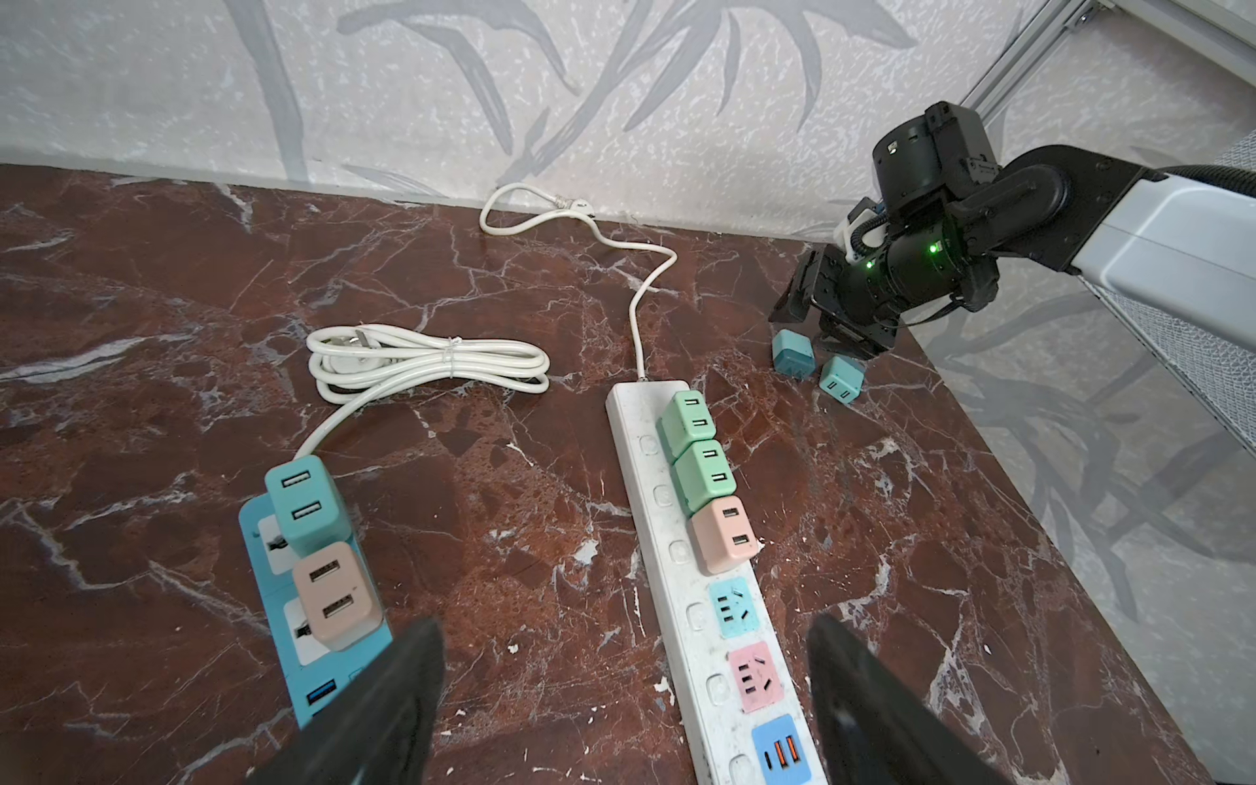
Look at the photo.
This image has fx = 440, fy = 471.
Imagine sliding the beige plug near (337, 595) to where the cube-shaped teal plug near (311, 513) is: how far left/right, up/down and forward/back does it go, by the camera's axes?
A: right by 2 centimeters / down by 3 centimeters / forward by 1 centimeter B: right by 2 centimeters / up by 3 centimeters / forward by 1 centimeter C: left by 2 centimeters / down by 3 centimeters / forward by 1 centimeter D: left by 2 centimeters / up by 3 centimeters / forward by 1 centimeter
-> D
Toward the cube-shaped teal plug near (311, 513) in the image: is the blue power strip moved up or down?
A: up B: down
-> A
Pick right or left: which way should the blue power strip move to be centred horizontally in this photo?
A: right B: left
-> A
